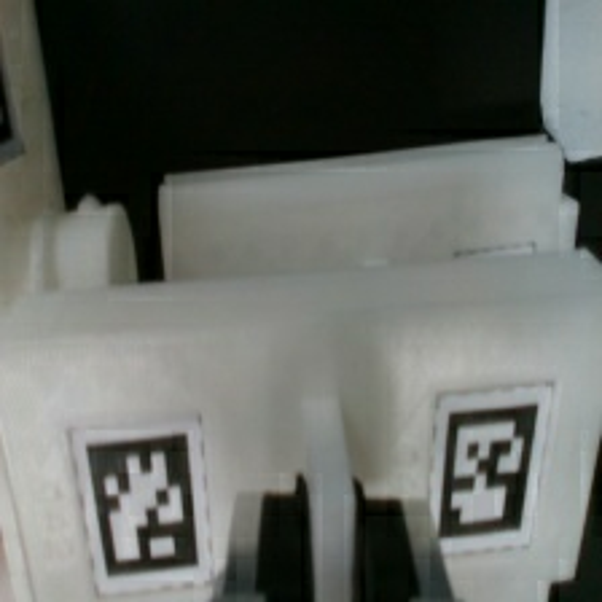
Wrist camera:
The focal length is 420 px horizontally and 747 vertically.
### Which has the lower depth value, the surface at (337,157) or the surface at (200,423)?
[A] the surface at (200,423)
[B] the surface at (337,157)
A

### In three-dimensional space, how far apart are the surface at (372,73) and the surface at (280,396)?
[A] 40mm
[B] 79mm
B

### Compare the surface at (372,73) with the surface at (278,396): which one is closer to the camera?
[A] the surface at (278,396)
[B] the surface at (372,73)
A

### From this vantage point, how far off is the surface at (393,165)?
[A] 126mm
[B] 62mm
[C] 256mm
A

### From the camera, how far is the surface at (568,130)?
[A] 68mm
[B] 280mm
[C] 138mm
C

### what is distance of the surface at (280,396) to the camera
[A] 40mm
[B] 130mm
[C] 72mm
C

